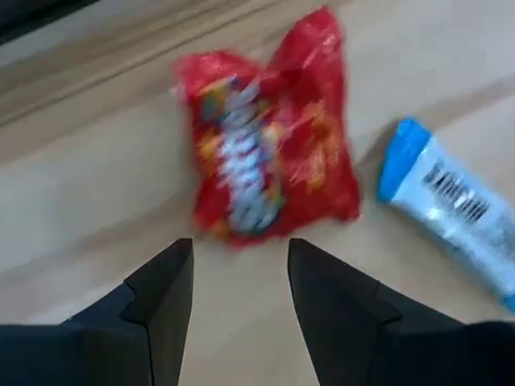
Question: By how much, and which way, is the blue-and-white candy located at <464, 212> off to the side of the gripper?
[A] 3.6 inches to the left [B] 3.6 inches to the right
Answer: B

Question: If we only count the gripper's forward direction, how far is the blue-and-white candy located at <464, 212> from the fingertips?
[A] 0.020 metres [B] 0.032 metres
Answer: B

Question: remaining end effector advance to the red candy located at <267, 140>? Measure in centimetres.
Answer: 2.5 centimetres

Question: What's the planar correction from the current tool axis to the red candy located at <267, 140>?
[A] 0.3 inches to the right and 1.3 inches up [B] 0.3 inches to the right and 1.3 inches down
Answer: A

